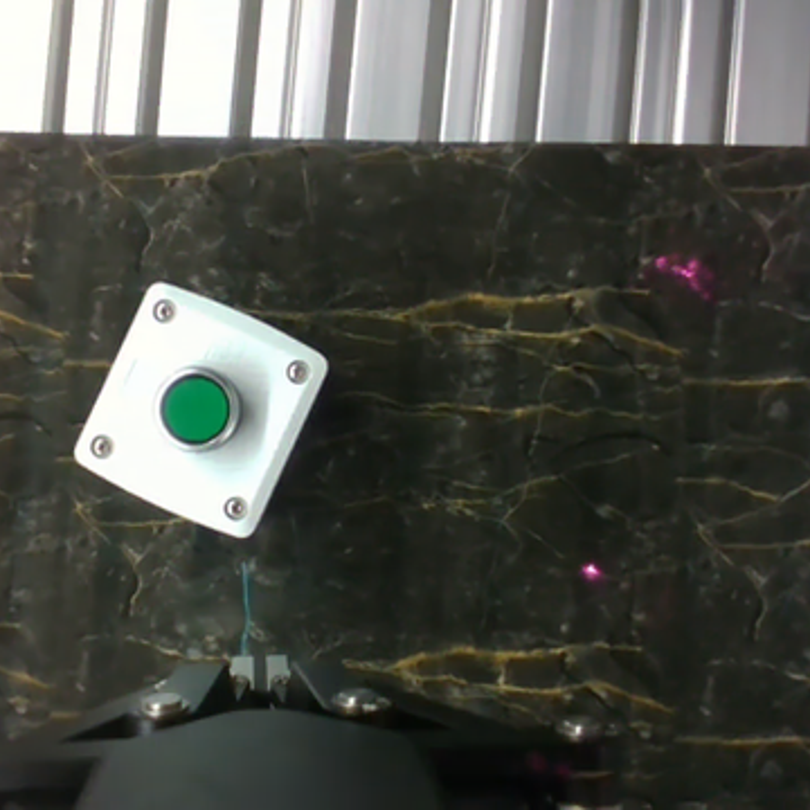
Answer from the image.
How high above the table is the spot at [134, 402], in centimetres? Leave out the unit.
7.1
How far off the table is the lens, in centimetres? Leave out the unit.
42.3
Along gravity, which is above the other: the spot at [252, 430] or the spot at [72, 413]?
spot at [252, 430]
